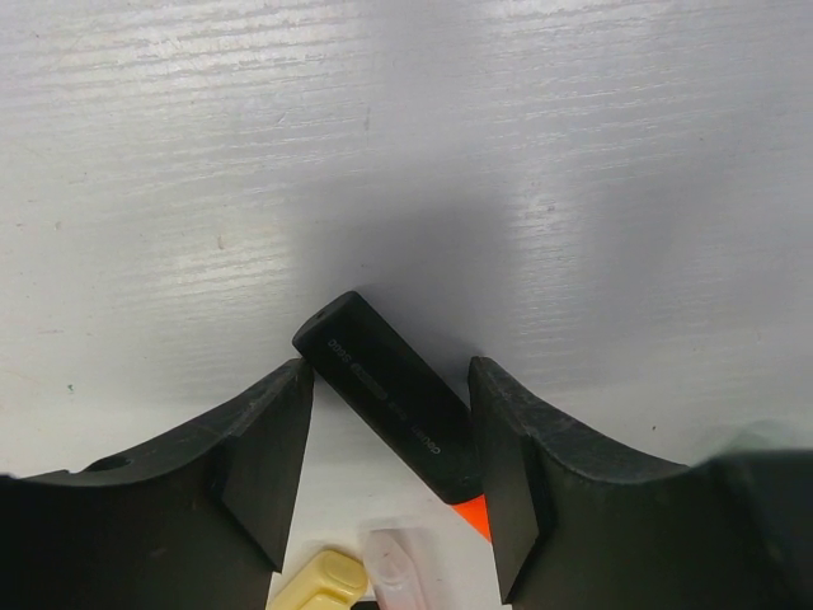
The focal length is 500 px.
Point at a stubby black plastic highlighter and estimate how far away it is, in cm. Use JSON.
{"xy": [351, 346], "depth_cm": 13.4}
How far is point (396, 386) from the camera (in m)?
0.139
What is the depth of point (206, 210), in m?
0.126
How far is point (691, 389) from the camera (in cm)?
15.1
